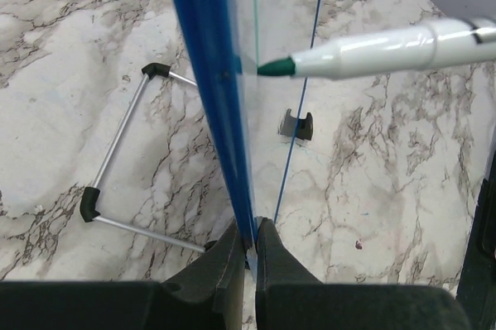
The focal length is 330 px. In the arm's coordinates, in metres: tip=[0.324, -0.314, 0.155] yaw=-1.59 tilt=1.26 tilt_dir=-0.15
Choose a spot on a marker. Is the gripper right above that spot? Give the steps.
Marker: pixel (450, 41)
Spot straight below the gripper: (198, 262)
Offset right in the image ~ 0.003 m
Offset up in the image ~ 0.014 m
Image right, in the arm's axes = (cos(yaw), sin(yaw)) = (cos(-1.59), sin(-1.59)) = (-0.019, -1.000)
Image up, in the arm's axes = (-sin(yaw), cos(yaw)) = (1.000, -0.019)
Move = offset right * image right + offset up * image up = 0.003 * (-0.019, -1.000) + 0.014 * (1.000, -0.019) = (0.014, -0.003) m
Goal = tip + move = (0.324, -0.314) + (0.014, -0.003) = (0.338, -0.317) m
Distance to move = sqrt(0.014**2 + (-0.003)**2) = 0.014 m
Lined up (within 0.02 m)? 0.014 < 0.02, so yes
